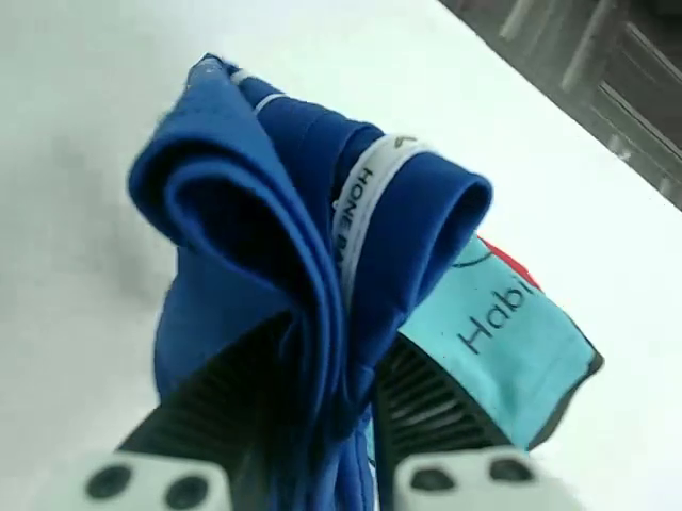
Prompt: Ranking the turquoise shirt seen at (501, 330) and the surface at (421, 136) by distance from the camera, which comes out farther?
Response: surface at (421, 136)

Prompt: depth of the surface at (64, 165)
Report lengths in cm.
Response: 27.6

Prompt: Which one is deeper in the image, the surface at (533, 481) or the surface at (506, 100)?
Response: surface at (506, 100)

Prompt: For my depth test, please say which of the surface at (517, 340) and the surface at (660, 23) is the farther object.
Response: surface at (660, 23)

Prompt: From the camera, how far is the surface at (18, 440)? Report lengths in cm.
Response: 25.8

